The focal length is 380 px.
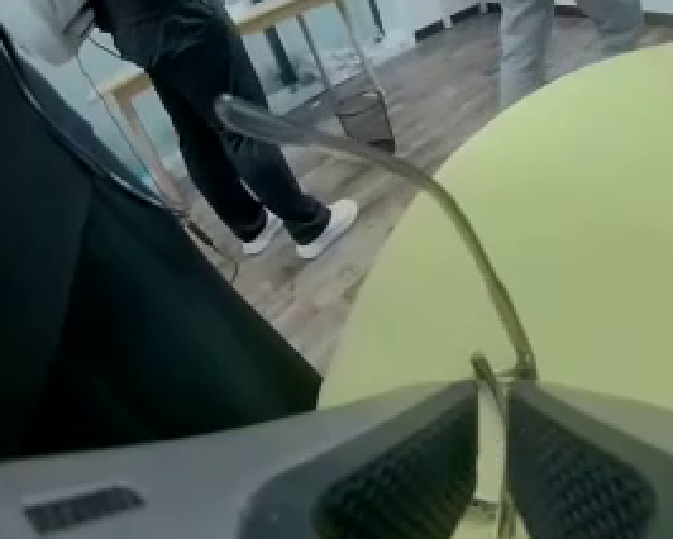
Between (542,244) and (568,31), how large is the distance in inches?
111.91

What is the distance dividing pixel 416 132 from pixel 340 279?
0.906 m

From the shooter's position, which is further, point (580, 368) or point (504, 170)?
point (504, 170)

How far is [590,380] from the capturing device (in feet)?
0.455

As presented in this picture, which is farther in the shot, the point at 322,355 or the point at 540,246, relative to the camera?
the point at 322,355

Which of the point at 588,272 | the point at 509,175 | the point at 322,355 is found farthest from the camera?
the point at 322,355

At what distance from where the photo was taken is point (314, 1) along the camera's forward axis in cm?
164.3

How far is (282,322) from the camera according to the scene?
50.52 inches

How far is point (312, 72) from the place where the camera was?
2670 mm

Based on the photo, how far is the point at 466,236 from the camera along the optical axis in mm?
219

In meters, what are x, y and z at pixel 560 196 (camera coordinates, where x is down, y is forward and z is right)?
(-0.044, 0.209, 0.141)

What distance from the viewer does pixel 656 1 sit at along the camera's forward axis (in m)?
1.504

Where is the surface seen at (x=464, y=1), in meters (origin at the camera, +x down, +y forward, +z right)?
(-2.321, 2.632, 0.949)

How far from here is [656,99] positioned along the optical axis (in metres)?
0.222

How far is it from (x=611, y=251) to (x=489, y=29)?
10.252ft

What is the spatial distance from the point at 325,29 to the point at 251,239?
190.3 cm

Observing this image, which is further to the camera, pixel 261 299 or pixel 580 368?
pixel 261 299

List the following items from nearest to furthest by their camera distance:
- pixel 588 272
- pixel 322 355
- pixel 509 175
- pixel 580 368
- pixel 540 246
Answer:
pixel 580 368 → pixel 588 272 → pixel 540 246 → pixel 509 175 → pixel 322 355

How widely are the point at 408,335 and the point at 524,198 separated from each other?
0.389ft

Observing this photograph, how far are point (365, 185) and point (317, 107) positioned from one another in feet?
3.644

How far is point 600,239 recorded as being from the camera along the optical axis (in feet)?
0.578

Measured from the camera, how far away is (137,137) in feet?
6.653

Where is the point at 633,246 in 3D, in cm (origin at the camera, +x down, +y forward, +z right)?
(-0.6, 16.2, 15.8)
